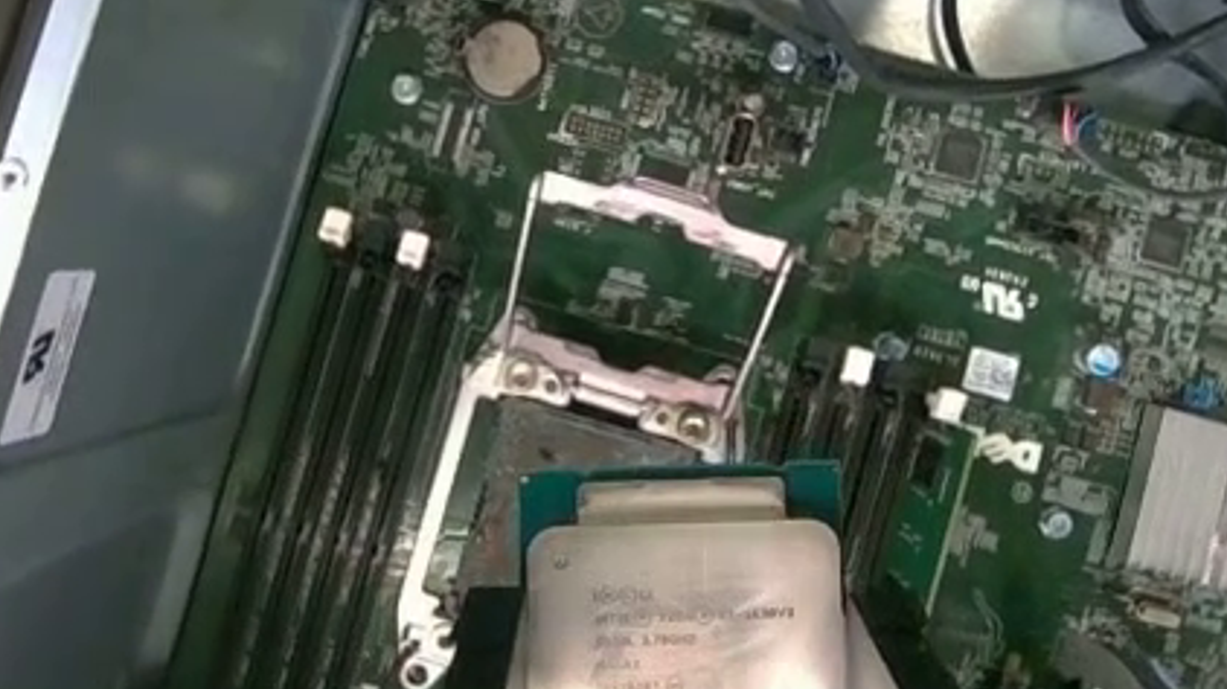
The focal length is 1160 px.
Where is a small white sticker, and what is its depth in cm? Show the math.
Pixel: (65, 292)
Opposite edges: (23, 440), (71, 272)
Size in pixels = sqrt((71 - 23)**2 + (440 - 272)**2) = 175 px
True size ~ 3.0 cm
Distance = focal length * true size / size in pixels = 1160 * 3.0 / 175 = 19.9 cm
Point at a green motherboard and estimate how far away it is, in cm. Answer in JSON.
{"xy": [1091, 327], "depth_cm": 30.0}
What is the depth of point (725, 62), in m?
0.308
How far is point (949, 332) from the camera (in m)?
0.302
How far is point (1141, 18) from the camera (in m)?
0.293
